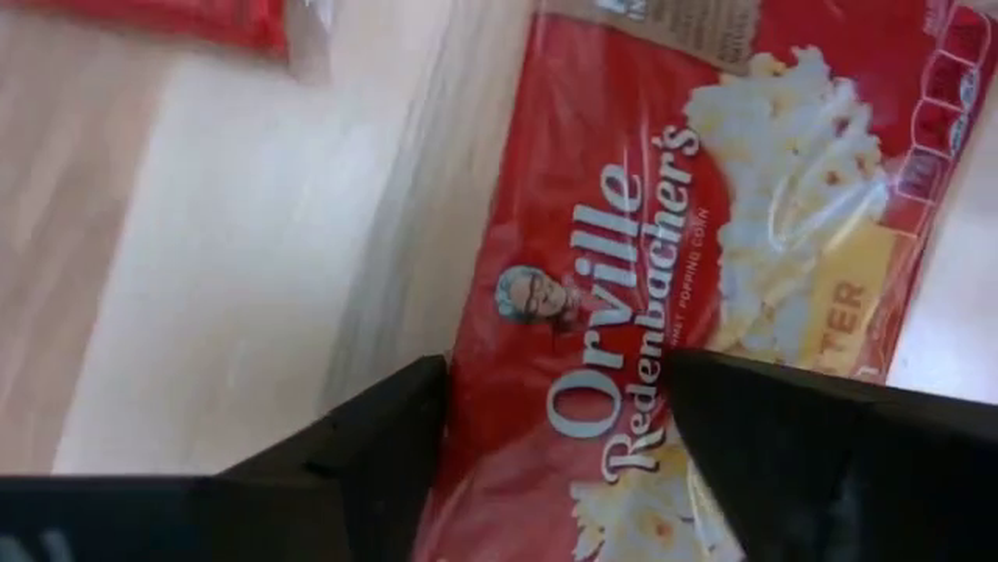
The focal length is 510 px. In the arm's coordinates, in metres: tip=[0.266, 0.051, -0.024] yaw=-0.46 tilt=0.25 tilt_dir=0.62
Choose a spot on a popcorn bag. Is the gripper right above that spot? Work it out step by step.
Popcorn bag: pixel (739, 133)
Spot straight below the gripper: (550, 374)
Error right in the picture ≈ 0.032 m
Error up in the picture ≈ 0.050 m
Picture right, in the arm's axes = (cos(yaw), sin(yaw)) = (cos(-0.46), sin(-0.46)) = (0.896, -0.444)
Picture up, in the arm's axes = (-sin(yaw), cos(yaw)) = (0.444, 0.896)
Move = error right × picture right + error up × picture up = 0.032 × (0.896, -0.444) + 0.050 × (0.444, 0.896) = (0.051, 0.031) m
New position = tip + move = (0.266, 0.051) + (0.051, 0.031) = (0.317, 0.082) m
Length of the move = √(0.051² + 0.031²) = 0.060 m
Lined up (within 0.02 m)? 0.060 ≥ 0.02, so no
